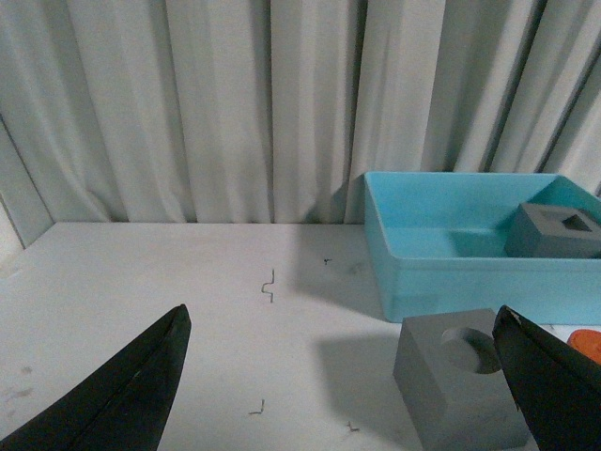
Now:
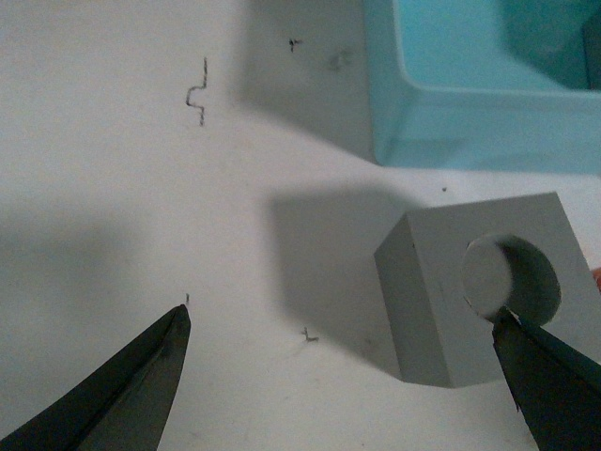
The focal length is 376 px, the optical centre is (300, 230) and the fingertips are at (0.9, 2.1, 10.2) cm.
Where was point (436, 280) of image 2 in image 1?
[428, 352]
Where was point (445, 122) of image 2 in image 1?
[421, 281]
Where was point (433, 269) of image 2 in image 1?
[424, 344]
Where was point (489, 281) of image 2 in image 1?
[464, 358]
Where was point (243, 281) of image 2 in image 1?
[302, 391]
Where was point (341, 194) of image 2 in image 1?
[365, 337]
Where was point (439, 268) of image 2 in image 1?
[428, 343]
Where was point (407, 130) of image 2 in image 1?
[400, 288]
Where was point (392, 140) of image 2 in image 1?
[393, 298]
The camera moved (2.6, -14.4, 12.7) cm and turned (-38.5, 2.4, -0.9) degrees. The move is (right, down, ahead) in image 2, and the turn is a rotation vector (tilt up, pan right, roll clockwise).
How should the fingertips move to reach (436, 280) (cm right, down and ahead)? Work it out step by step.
In image 1: (428, 352)
Lens distortion: small
Without the rotation = (428, 352) rotated by (38.5, -2.4, 0.9) degrees = (412, 91)
Disparity in y = 91 - 280 = -189 px
Pixels from centre = 91 - 230 = -139 px
Depth = (focal length * move down - pixels from centre * move ahead) / disparity = (376 * (-14.4) - (-139) * 12.7) / (-189) = (-5414.4 - (-1765.3)) / (-189) = -3649.1 / (-189) = 19.3 cm
Right of the camera = (x - centre x) * depth / focal length = (436 - 300) * 19.3 / 376 = 7.0 cm
Down from the camera = (y - centre y) * depth / focal length = (280 - 230) * 19.3 / 376 = 2.6 cm
Offset = (right, down, depth) - fingertips = (7.0, 2.6, 19.3) - (0.9, 2.1, 10.2) = (6.1, 0.5, 9.1) cm
Between the fingers? no
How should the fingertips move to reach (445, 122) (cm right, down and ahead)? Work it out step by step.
In image 1: (421, 281)
Lens distortion: small
Without the rotation = (421, 281) rotated by (38.5, -2.4, 0.9) degrees = (421, 10)
Disparity in y = 10 - 122 = -112 px
Pixels from centre = 10 - 230 = -220 px
Depth = (focal length * move down - pixels from centre * move ahead) / disparity = (376 * (-14.4) - (-220) * 12.7) / (-112) = (-5414.4 - (-2794)) / (-112) = -2620.4 / (-112) = 23.4 cm
Right of the camera = (x - centre x) * depth / focal length = (445 - 300) * 23.4 / 376 = 9.0 cm
Down from the camera = (y - centre y) * depth / focal length = (122 - 230) * 23.4 / 376 = -6.7 cm
Offset = (right, down, depth) - fingertips = (9.0, -6.7, 23.4) - (0.9, 2.1, 10.2) = (8.1, -8.8, 13.2) cm
Between the fingers? no
